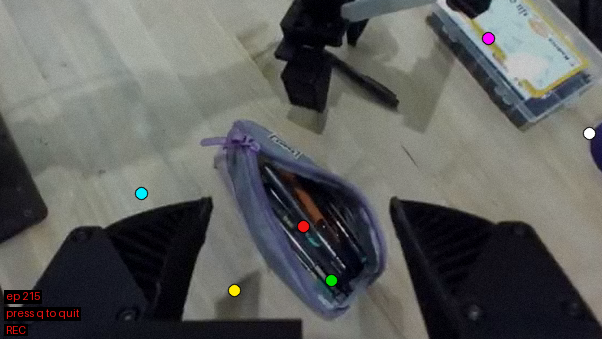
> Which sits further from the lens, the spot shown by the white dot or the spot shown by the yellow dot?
The spot shown by the white dot is deeper.
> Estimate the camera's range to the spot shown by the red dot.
About 0.416 meters from the camera.
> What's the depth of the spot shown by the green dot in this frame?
0.410 meters from the camera.
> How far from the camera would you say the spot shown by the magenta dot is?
Roughly 0.493 meters from the viewpoint.
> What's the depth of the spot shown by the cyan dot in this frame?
That's 0.443 meters.
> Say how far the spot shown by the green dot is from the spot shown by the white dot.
Roughly 0.379 meters in a straight line.
